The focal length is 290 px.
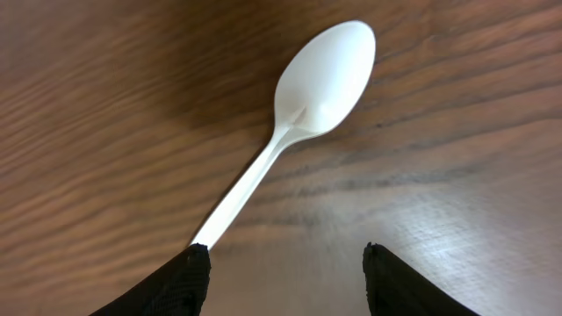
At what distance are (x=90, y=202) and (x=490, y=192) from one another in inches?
9.10

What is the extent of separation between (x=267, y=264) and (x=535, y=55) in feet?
0.56

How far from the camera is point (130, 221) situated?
179 millimetres

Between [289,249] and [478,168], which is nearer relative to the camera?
[478,168]

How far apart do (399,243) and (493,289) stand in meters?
0.06

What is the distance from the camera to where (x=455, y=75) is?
13.3cm

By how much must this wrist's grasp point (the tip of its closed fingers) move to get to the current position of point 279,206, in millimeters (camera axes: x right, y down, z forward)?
(-1, -6, 67)

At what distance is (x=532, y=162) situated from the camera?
0.454 ft

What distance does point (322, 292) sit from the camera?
0.17m

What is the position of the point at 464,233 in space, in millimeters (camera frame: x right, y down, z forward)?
(97, 40, 152)

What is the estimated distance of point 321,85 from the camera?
0.14 metres

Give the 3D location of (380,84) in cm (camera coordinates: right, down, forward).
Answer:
(4.8, -3.6, 13.9)

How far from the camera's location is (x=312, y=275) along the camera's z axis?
0.17 metres

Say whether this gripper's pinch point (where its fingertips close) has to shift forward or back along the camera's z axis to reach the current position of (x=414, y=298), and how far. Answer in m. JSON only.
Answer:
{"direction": "back", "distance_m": 0.036}

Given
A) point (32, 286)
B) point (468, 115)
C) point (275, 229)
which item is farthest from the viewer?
point (32, 286)

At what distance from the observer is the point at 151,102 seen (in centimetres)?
15.6

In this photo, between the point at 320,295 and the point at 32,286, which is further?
the point at 32,286

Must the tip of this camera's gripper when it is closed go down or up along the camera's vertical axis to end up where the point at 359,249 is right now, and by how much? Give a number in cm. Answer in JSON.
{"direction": "down", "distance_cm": 1.8}

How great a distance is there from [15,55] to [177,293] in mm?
178

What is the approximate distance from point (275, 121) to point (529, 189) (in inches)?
5.22

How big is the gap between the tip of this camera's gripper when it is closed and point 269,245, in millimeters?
77

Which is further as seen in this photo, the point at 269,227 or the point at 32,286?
the point at 32,286

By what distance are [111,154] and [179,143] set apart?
0.04m

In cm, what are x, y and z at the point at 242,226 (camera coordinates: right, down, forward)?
(-2.4, 4.0, 16.9)

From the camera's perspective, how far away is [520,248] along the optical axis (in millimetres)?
150

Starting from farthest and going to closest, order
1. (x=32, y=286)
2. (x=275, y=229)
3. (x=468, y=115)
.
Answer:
1. (x=32, y=286)
2. (x=275, y=229)
3. (x=468, y=115)

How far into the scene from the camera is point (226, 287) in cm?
18.2
